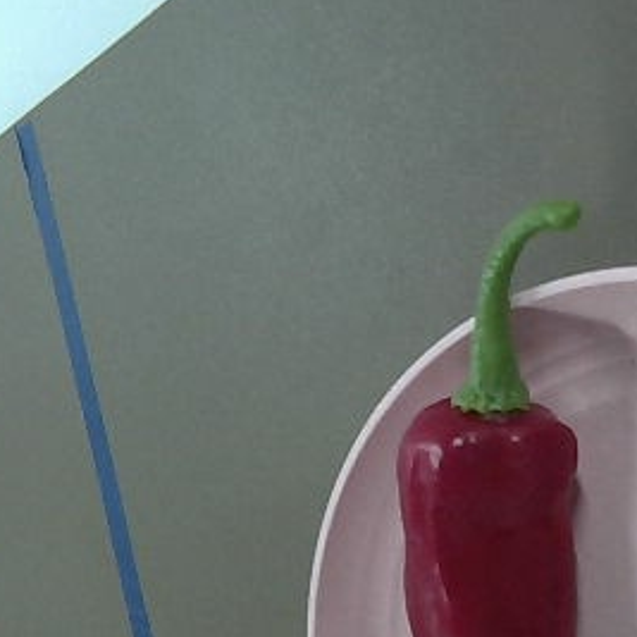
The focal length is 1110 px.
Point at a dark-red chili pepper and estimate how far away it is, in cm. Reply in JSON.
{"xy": [485, 456], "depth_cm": 24.8}
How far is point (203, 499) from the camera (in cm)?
37.0
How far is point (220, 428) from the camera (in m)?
0.363
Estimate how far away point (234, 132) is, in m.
0.349
